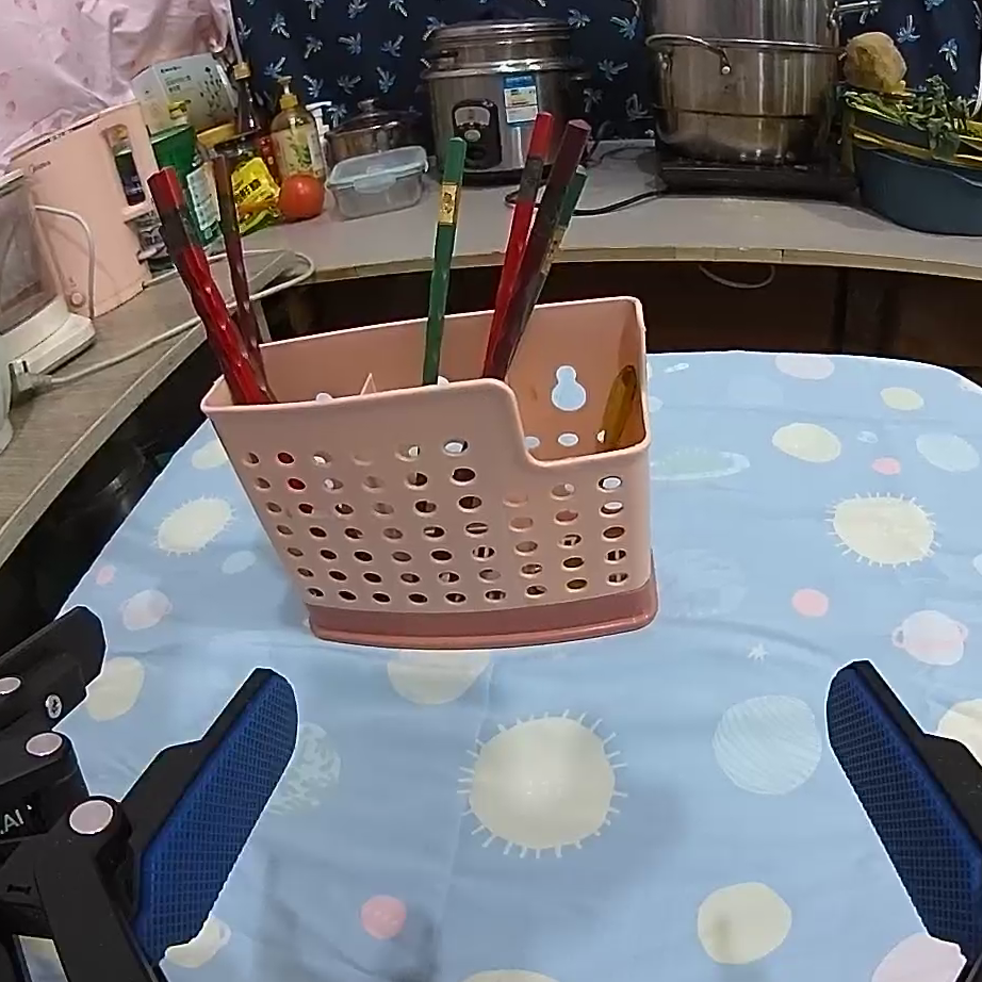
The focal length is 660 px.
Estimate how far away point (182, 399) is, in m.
0.673
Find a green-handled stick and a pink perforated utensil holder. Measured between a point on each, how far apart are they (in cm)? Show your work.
Green-handled stick: pixel (455, 148), depth: about 25.1 cm
Pink perforated utensil holder: pixel (467, 509), depth: about 26.9 cm
Gap across the image: about 15.3 cm
Depth gap = 26.9 - 25.1 = 1.8 cm
Straight-line distance = sqrt(gap across the image^2 + depth gap^2) = sqrt(15.3^2 + 1.8^2) = 15.4 cm
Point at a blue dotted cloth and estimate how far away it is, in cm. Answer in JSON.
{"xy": [579, 898], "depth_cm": 21.8}
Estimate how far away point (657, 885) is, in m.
0.218
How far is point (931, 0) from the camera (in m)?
0.756
